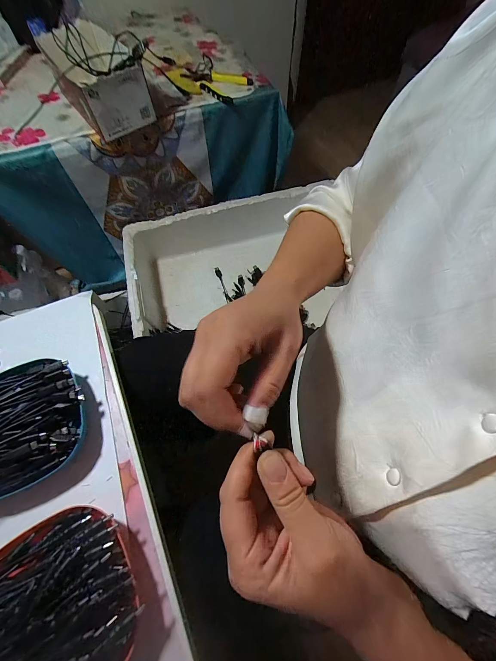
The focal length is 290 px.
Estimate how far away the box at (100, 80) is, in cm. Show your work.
Endpoints: (29, 24), (156, 120)
Real span ≈ 32.6 cm
Span in pixels = √((156 - 29)² + (120 - 24)²) = 159 px
Distance from the camera = focal length × real span / span in pixels = 290 × 32.6 / 159 = 59.5 cm
